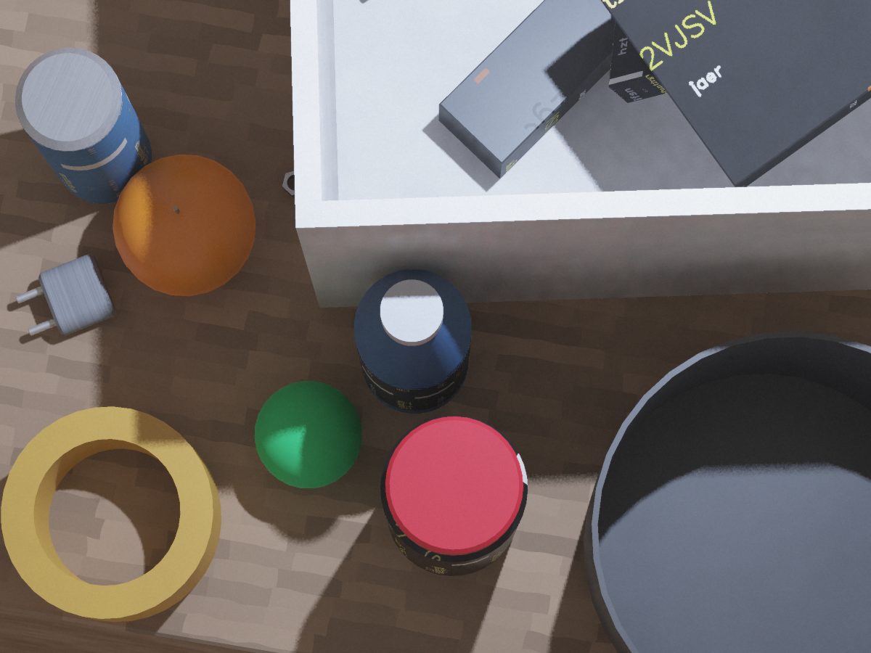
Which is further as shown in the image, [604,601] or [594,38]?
[594,38]

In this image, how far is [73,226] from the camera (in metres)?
1.304

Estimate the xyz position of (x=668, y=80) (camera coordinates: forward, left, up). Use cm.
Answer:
(116.3, -11.4, 12.0)

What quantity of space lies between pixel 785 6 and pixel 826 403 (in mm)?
240

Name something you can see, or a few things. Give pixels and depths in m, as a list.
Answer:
- can (82,122): 1.176 m

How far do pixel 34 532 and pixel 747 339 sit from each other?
37.9 cm

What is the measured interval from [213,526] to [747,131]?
344 millimetres

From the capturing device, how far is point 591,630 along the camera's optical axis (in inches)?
49.97

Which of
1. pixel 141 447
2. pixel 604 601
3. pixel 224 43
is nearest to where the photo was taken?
pixel 604 601

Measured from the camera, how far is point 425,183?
4.280 ft

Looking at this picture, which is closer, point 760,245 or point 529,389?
point 760,245

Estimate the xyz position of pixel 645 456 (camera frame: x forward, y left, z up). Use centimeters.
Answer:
(128.0, -11.3, -7.0)

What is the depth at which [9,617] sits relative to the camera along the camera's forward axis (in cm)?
204.1

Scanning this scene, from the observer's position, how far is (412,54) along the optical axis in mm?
1316

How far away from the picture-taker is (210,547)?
1.249 meters

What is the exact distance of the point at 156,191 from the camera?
48.74 inches

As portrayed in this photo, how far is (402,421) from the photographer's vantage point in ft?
4.223

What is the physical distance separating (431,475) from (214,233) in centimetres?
19.6
